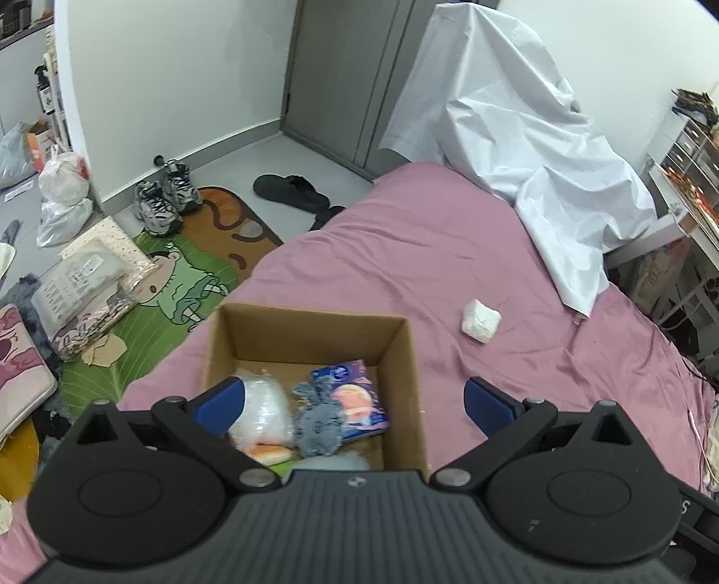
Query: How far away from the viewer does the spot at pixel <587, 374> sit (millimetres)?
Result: About 373 mm.
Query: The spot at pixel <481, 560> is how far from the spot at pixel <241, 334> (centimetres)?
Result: About 26.0 cm.
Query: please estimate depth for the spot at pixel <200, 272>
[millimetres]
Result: About 886 mm.
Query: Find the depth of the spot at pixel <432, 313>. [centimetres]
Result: About 38.5 cm.
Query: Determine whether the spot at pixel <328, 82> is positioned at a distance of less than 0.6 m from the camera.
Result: No.
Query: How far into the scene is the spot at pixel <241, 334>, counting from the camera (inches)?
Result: About 10.6 in.
